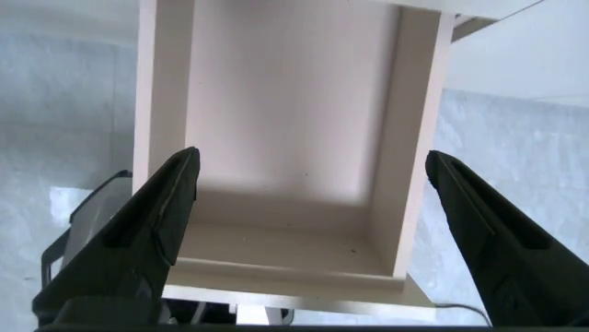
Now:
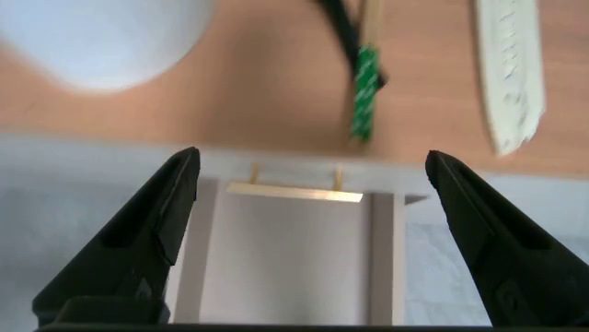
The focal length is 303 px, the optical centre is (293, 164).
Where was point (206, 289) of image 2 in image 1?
[184, 141]
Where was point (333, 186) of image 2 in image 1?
out of view
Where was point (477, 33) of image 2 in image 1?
out of view
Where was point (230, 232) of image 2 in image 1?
[210, 74]
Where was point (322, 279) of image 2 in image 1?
[322, 135]
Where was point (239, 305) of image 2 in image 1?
[225, 161]
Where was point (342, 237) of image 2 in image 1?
[350, 87]
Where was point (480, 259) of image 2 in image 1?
on the gripper
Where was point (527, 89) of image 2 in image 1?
out of view
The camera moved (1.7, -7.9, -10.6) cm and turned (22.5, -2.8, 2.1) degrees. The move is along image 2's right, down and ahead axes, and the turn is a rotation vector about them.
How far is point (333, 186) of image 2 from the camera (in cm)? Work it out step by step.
Match in image 1: out of view, so can't triangulate
Estimated depth ~ 35.9 cm
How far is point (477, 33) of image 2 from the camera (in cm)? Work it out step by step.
Match in image 1: out of view, so can't triangulate
Estimated depth ~ 25.3 cm
